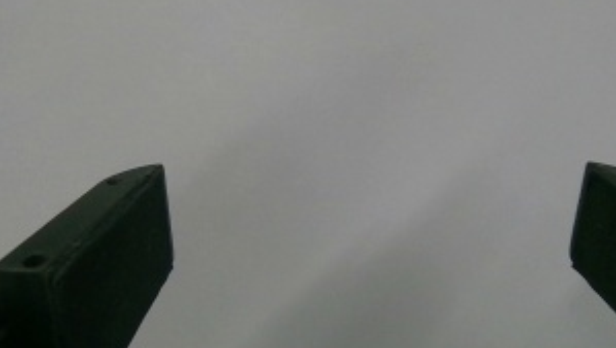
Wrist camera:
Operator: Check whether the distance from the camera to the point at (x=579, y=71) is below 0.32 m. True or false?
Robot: True.
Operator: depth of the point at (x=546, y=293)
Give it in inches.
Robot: Roughly 5.0 in.
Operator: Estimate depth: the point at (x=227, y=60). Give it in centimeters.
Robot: Roughly 20.2 cm.
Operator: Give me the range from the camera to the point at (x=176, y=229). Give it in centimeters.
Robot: Roughly 16.6 cm.
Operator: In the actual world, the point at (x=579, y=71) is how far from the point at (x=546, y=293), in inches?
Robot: Roughly 3.4 in.
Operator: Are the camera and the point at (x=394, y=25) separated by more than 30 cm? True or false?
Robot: False.
